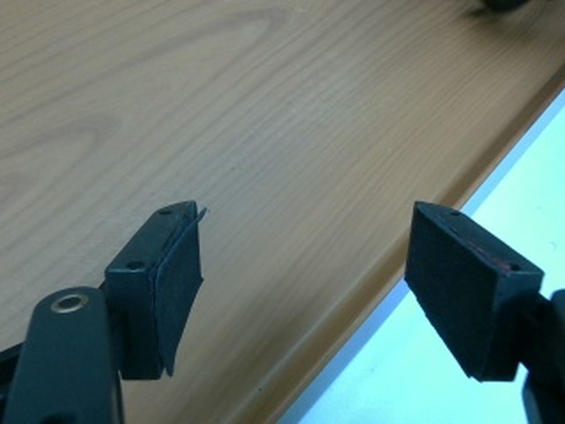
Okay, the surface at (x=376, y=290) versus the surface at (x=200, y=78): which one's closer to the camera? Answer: It looks like the surface at (x=376, y=290) is nearer.
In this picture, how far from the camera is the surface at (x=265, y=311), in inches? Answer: The depth is 5.3 inches.
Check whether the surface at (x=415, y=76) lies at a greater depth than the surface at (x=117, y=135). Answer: yes
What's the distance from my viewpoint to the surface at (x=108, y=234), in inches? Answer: 5.4 inches.
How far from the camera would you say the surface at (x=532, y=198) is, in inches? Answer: Depth: 6.7 inches.
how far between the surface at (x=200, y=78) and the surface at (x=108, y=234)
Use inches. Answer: About 3.1 inches.
